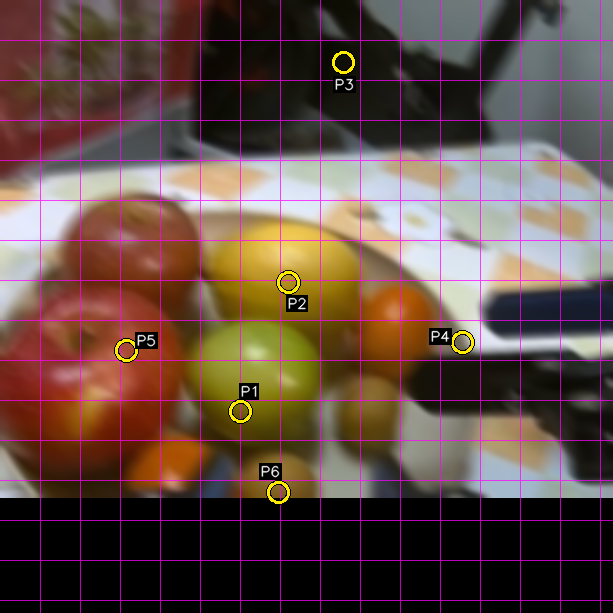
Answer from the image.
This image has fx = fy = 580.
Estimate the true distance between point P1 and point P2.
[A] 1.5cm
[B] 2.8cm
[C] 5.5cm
[C] 5.5cm
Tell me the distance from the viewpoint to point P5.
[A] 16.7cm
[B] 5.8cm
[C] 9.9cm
[A] 16.7cm
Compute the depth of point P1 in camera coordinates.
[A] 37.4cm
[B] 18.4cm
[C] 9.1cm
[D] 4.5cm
[B] 18.4cm
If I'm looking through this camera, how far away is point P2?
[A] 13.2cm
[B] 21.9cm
[B] 21.9cm
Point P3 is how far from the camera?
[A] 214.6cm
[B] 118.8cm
[B] 118.8cm
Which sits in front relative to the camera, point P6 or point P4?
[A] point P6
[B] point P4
[A] point P6
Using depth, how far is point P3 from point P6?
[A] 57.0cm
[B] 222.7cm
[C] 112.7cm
[C] 112.7cm
